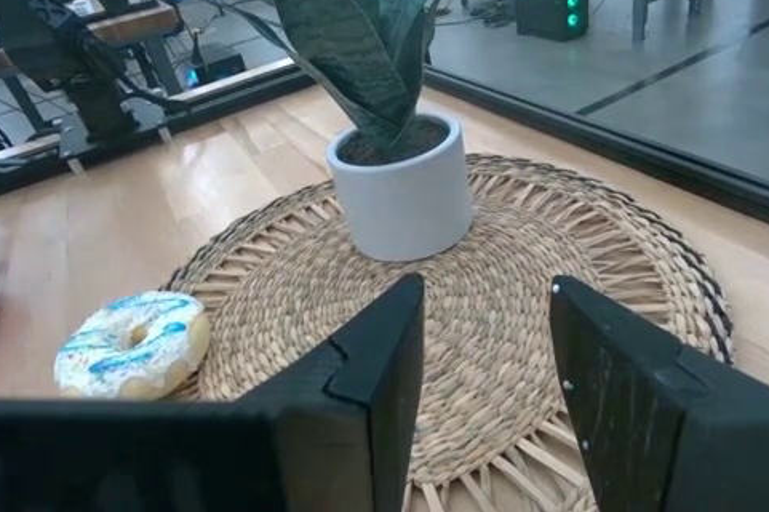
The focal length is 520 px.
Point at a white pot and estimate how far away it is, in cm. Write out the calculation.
Location: (405, 199)
Opposite edges: (340, 203), (467, 176)
Apparent size = √((467 − 340)² + (203 − 176)²) = 130 px
Actual size ≈ 9.1 cm
Depth = focal length × actual size / apparent size = 520 × 9.1 / 130 = 36.4 cm
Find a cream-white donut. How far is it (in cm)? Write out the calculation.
Location: (136, 348)
Opposite edges: (66, 345), (207, 345)
Apparent size = 207 − 66 = 141 px
Actual size ≈ 7.9 cm
Depth = focal length × actual size / apparent size = 520 × 7.9 / 141 = 29.1 cm
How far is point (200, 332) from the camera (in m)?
0.31
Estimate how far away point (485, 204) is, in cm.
41.4
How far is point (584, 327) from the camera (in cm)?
8.6
